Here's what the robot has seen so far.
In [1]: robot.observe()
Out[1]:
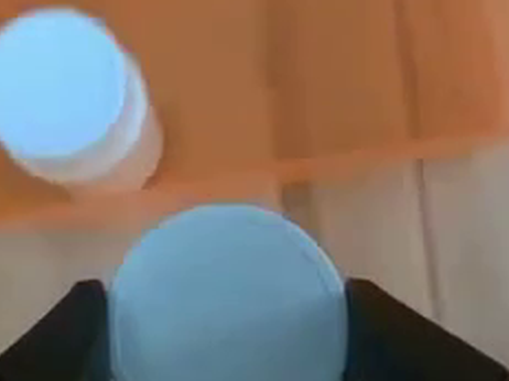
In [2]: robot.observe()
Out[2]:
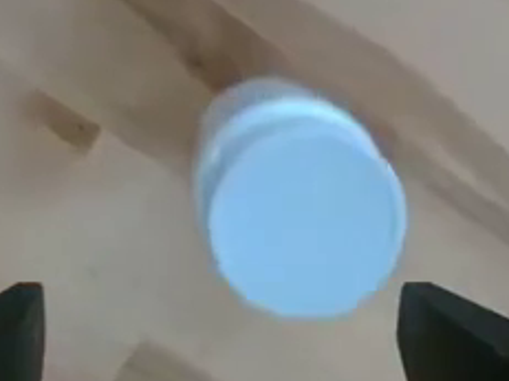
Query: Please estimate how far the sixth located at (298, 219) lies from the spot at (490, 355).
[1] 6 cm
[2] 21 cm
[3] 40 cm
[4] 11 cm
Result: 1
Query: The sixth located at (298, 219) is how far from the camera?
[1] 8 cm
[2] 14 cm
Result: 2
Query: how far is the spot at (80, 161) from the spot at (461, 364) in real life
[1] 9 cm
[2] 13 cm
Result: 2
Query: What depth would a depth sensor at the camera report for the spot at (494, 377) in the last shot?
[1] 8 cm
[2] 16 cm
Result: 1
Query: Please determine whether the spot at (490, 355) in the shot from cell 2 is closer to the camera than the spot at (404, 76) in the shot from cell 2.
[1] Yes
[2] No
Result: 1
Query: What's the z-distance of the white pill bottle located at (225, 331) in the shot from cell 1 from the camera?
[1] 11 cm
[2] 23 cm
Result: 1
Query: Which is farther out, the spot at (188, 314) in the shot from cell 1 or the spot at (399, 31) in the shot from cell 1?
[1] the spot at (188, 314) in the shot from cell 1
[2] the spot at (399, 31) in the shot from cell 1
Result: 2
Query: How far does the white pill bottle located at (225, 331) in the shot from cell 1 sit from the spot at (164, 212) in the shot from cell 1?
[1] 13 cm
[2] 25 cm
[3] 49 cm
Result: 1
